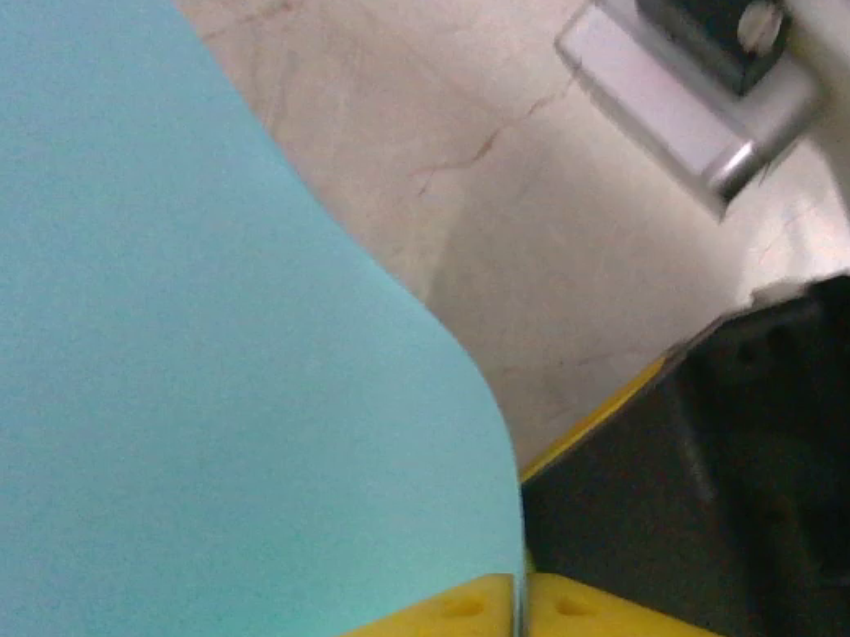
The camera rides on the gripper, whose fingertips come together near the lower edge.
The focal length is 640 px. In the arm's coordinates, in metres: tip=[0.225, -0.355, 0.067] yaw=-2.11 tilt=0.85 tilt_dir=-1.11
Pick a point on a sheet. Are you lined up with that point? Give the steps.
Sheet: pixel (196, 397)
Where the gripper would land if it went straight down: (397, 582)
Offset right in the picture ≈ -0.041 m
Offset up in the picture ≈ 0.035 m
Picture right, in the arm's axes = (cos(yaw), sin(yaw)) = (cos(-2.11), sin(-2.11)) = (-0.513, -0.858)
Picture up, in the arm's axes = (-sin(yaw), cos(yaw)) = (0.858, -0.513)
Move = offset right × picture right + offset up × picture up = -0.041 × (-0.513, -0.858) + 0.035 × (0.858, -0.513) = (0.051, 0.017) m
New position = tip + move = (0.225, -0.355) + (0.051, 0.017) = (0.276, -0.338) m
Length of the move = √(0.051² + 0.017²) = 0.054 m
Lined up (within 0.02 m)? 0.054 ≥ 0.02, so no
